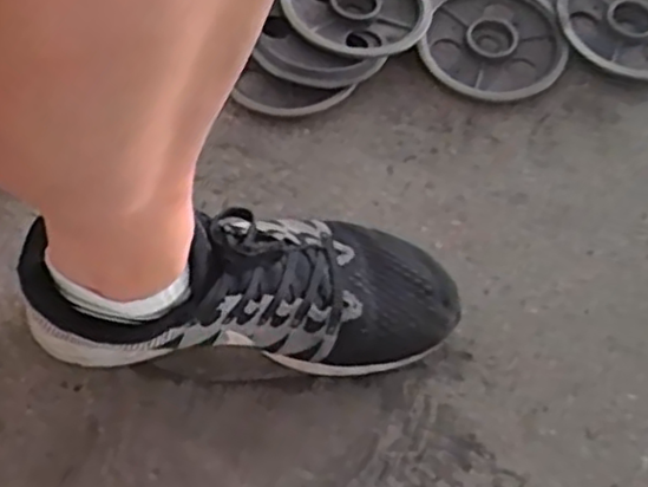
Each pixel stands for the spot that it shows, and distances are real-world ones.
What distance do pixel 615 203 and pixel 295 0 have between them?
30.8cm

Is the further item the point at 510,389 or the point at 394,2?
the point at 394,2

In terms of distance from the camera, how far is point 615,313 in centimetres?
58.8

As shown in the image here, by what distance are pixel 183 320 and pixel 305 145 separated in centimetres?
22.4

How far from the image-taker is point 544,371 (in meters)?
0.569

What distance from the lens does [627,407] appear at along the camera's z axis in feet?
1.826

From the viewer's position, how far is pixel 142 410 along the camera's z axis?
1.777ft

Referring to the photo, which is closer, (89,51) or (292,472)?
(89,51)

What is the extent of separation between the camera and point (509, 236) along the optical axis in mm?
607

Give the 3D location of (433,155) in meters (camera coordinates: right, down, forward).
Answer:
(0.087, -0.070, 0.647)

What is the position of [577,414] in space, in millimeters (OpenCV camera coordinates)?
(170, 115, 555)

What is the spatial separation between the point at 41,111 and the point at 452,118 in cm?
46.3

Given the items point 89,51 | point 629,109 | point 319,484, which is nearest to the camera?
point 89,51

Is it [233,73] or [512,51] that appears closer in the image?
[233,73]

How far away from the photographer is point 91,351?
1.755 ft

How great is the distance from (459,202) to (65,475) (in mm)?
347

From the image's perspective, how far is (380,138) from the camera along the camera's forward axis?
645 millimetres

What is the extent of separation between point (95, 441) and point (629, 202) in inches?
16.88

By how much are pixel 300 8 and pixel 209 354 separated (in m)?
0.308

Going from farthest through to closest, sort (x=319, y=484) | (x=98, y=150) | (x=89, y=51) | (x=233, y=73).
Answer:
(x=319, y=484), (x=233, y=73), (x=98, y=150), (x=89, y=51)

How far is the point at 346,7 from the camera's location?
2.223 feet

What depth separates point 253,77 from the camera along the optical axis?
0.651m

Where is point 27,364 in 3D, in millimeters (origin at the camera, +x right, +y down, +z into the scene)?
(-210, 86, 556)
